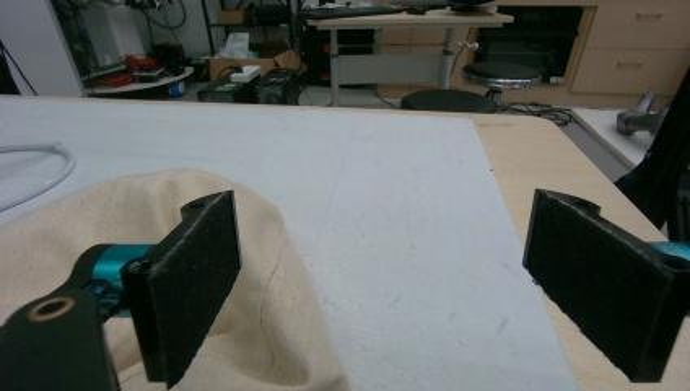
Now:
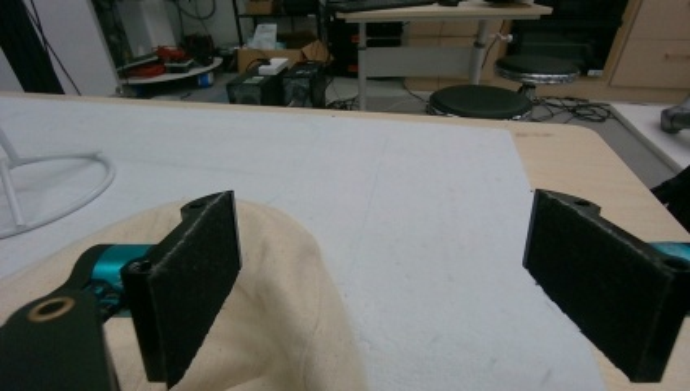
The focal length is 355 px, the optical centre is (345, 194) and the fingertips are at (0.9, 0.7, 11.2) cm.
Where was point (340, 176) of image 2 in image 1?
[308, 161]
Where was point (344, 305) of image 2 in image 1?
[308, 273]
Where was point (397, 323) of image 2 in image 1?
[361, 287]
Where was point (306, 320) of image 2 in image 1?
[266, 277]
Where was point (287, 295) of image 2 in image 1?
[249, 256]
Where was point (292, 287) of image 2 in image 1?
[251, 244]
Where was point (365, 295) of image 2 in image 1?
[329, 264]
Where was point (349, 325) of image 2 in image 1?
[313, 290]
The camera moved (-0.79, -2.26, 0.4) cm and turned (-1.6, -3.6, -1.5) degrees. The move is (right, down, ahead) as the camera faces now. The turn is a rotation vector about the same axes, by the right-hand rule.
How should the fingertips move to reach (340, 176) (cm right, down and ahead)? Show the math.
Same point in image 1: (308, 161)
Lens distortion: small
Without the rotation = (308, 161) rotated by (1.6, 3.6, 1.5) degrees = (331, 150)
Shift in y = 150 − 176 = -26 px
Pixels from centre = 150 − 194 = -44 px
Depth = (focal length × move down − pixels from centre × move ahead) / shift = (355 × (-2.26) − (-44) × 0.4) / (-26) = (-802.3 − (-17.6)) / (-26) = -784.7 / (-26) = 30.2 cm
Right of the camera = (x − centre x) × depth / focal length = (340 − 345) × 30.2 / 355 = -0.4 cm
Down from the camera = (y − centre y) × depth / focal length = (176 − 194) × 30.2 / 355 = -1.5 cm
Offset = (right, down, depth) − fingertips = (-0.4, -1.5, 30.2) − (0.9, 0.7, 11.2) = (-1.3, -2.2, 19.0) cm
Between the fingers? no
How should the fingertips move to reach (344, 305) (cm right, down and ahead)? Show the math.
Same point in image 1: (308, 273)
Lens distortion: small
Without the rotation = (308, 273) rotated by (1.6, 3.6, 1.5) degrees = (329, 262)
Shift in y = 262 − 305 = -43 px
Pixels from centre = 262 − 194 = 68 px
Depth = (focal length × move down − pixels from centre × move ahead) / shift = (355 × (-2.26) − 68 × 0.4) / (-43) = (-802.3 − 27.2) / (-43) = -829.5 / (-43) = 19.3 cm
Right of the camera = (x − centre x) × depth / focal length = (344 − 345) × 19.3 / 355 = -0.1 cm
Down from the camera = (y − centre y) × depth / focal length = (305 − 194) × 19.3 / 355 = 6.0 cm
Offset = (right, down, depth) − fingertips = (-0.1, 6.0, 19.3) − (0.9, 0.7, 11.2) = (-1.0, 5.3, 8.1) cm
Between the fingers? no
